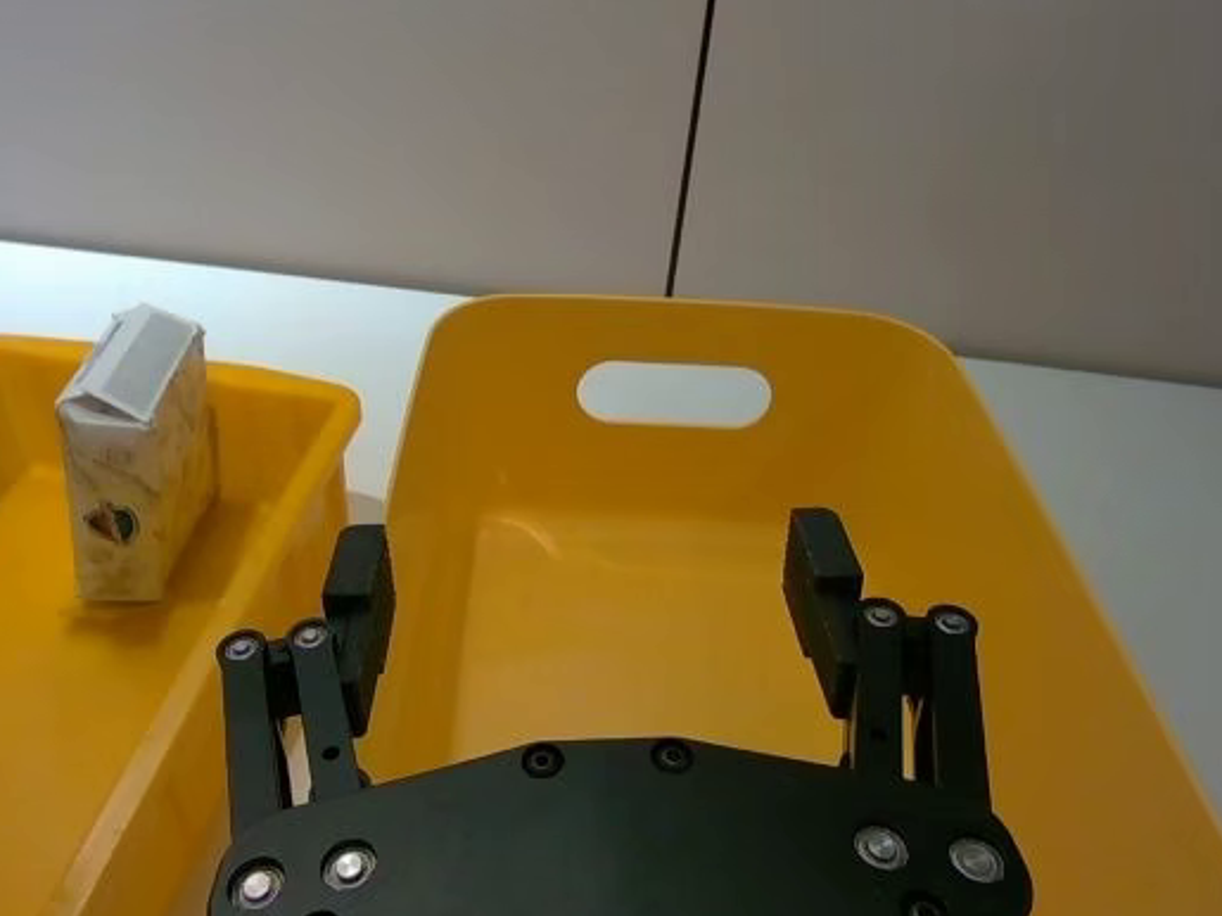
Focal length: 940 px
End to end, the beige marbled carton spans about 11.2 cm.
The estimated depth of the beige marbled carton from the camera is 31.3 cm.
